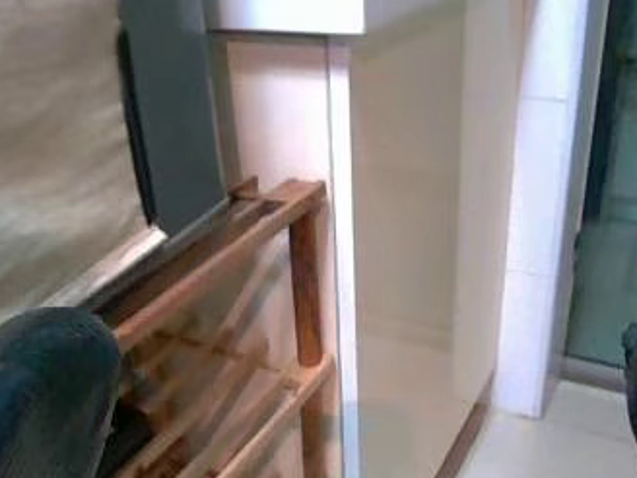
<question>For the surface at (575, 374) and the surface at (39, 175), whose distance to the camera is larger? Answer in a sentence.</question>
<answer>Of the surface at (575, 374) and the surface at (39, 175), the more distant from the viewpoint is the surface at (575, 374).</answer>
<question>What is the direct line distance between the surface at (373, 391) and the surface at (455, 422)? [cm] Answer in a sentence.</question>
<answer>Taking depth into account, the surface at (373, 391) and the surface at (455, 422) are 30.3 cm apart.</answer>
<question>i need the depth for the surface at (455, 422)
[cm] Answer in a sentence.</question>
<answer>The distance between the camera and the surface at (455, 422) comes out to 103.6 cm.</answer>
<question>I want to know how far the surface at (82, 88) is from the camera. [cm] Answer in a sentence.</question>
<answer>The distance between the lens and the surface at (82, 88) is 40.9 cm.</answer>
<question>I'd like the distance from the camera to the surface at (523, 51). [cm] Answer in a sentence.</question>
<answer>In camera coordinates, the surface at (523, 51) has a depth of 101.5 cm.</answer>
